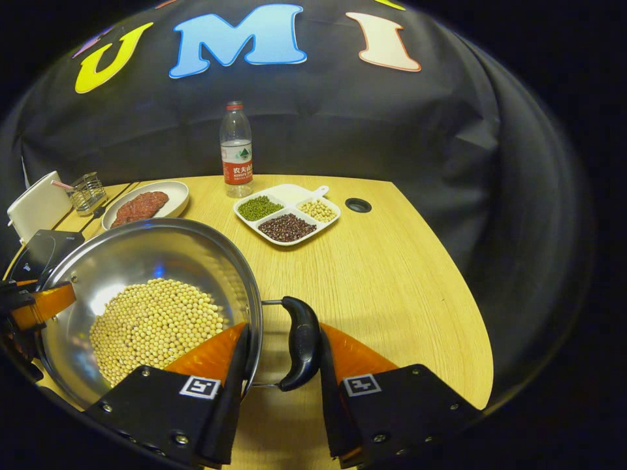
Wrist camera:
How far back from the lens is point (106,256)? Approx. 16.2 cm.
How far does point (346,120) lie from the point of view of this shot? Approx. 42.2 cm.
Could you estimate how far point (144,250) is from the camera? Approx. 19.3 cm.
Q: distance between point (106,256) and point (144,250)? Approx. 5.9 cm.
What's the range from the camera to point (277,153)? Approx. 47.3 cm.
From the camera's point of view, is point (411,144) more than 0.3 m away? Yes.
